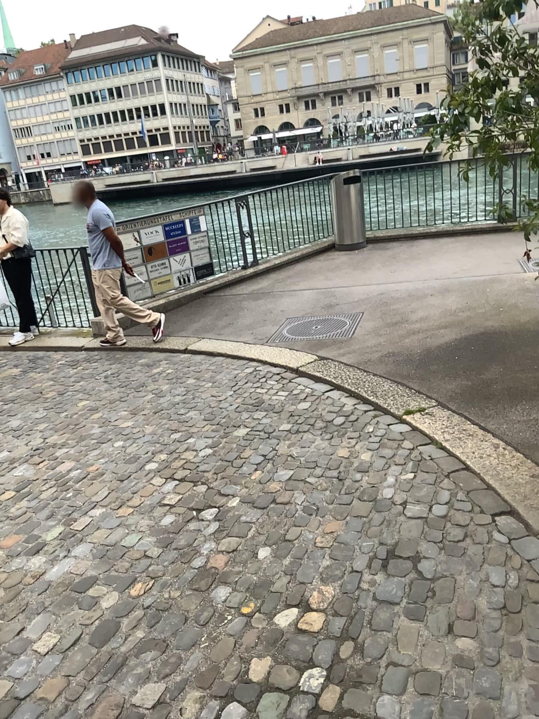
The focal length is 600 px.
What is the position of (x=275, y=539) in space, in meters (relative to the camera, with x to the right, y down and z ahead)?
(0.03, 0.84, 2.69)

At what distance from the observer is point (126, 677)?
2.02 metres

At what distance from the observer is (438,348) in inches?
188

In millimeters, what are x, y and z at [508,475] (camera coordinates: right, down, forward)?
(1189, 609, 2963)

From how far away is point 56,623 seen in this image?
2.32 metres

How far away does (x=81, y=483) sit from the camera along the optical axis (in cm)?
345

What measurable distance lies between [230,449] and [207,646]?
64.1 inches

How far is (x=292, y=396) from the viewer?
4496 mm

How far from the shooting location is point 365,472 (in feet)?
10.5

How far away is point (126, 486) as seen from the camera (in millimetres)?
3355

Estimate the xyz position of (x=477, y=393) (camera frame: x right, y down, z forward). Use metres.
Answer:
(1.37, 0.27, 3.93)

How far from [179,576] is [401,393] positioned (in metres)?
2.21

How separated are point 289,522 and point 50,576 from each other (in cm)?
108

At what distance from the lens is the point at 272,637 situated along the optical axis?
211 centimetres

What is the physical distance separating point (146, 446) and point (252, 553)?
1469mm

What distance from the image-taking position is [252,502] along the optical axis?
303 centimetres
